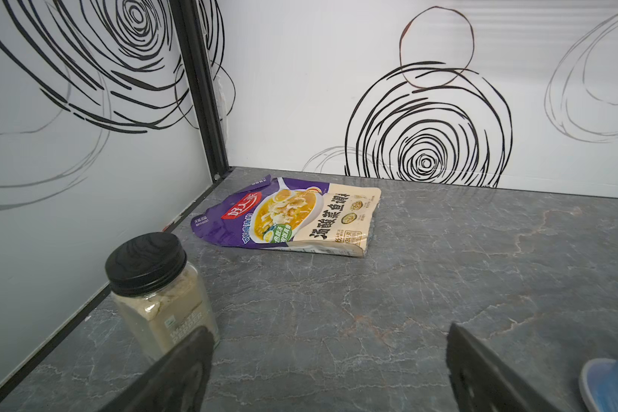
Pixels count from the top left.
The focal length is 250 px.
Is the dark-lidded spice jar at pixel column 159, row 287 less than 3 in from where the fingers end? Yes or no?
No
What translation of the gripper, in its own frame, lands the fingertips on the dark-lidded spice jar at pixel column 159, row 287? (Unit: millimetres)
Using the gripper's own axes, the move from the fingertips to the dark-lidded spice jar at pixel column 159, row 287 is 107 mm left, 34 mm down and 54 mm forward.
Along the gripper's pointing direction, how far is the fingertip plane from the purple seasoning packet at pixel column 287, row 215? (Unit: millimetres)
Around 231 mm forward.
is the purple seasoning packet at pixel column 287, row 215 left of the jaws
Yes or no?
Yes
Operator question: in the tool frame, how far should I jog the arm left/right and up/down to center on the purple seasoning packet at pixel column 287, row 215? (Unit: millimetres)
Move the gripper 58 mm left and 95 mm down.
